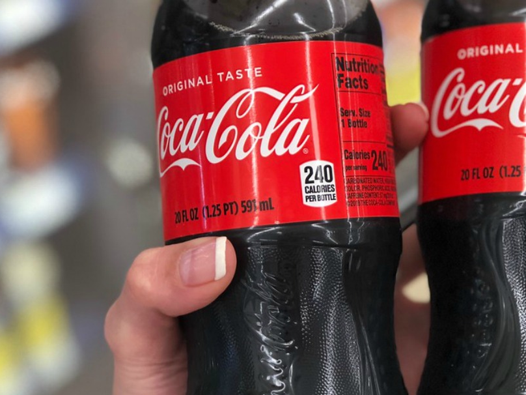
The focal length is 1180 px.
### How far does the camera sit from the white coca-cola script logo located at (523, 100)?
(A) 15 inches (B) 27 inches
(A) 15 inches

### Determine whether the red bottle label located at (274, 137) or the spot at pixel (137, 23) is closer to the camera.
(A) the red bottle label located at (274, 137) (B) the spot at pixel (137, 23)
(A) the red bottle label located at (274, 137)

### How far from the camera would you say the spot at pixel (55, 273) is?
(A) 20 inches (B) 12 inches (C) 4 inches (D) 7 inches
(A) 20 inches

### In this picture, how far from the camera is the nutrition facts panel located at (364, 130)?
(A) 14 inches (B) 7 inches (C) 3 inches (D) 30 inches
(A) 14 inches

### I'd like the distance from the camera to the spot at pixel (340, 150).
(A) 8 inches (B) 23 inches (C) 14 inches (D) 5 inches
(C) 14 inches

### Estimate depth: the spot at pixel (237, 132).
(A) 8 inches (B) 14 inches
(B) 14 inches

